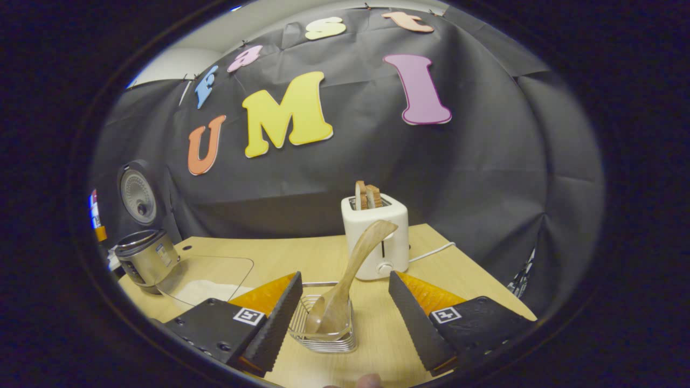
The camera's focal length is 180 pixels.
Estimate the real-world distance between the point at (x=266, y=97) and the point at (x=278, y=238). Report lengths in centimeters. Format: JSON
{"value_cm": 62.8}

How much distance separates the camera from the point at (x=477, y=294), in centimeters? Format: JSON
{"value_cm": 21.1}

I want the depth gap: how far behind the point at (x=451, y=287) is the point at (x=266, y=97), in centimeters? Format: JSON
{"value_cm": 24.5}

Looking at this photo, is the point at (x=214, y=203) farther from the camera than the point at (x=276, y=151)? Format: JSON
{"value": true}

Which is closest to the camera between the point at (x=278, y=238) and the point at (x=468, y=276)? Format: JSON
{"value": "point at (x=468, y=276)"}

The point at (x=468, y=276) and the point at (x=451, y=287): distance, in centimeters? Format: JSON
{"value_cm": 5.5}

